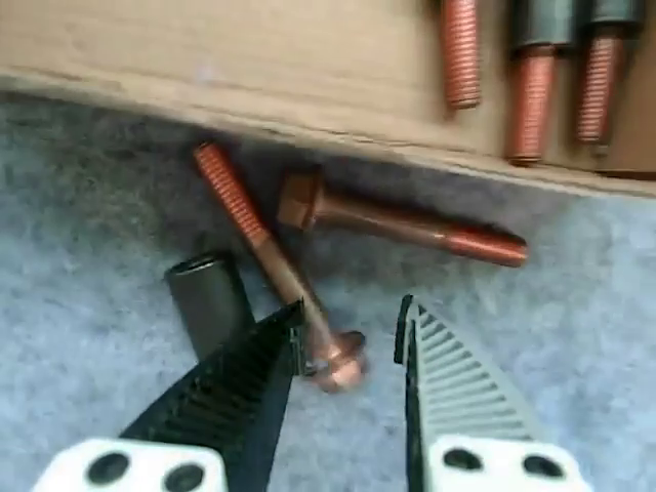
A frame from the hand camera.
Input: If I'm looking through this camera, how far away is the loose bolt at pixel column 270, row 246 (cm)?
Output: 11.8 cm.
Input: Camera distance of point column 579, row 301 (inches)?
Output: 5.5 in.
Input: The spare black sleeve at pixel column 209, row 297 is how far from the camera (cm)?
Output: 11.2 cm.
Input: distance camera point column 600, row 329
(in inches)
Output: 5.5 in.
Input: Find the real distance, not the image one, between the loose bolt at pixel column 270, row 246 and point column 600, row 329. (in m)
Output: 0.103 m.
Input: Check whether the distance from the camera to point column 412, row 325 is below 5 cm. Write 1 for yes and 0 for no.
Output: 0
